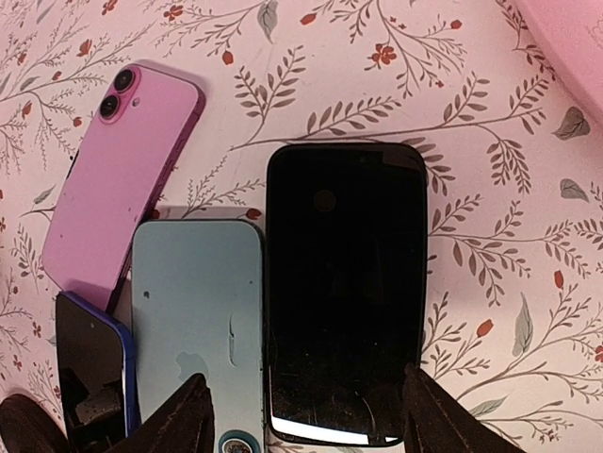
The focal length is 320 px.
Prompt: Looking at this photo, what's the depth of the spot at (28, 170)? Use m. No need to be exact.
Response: 0.18 m

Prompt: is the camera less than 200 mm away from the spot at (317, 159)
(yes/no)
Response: yes

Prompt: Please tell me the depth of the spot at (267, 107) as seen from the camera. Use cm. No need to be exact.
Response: 15 cm

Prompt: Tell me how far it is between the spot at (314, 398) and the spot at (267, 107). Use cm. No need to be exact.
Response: 14 cm

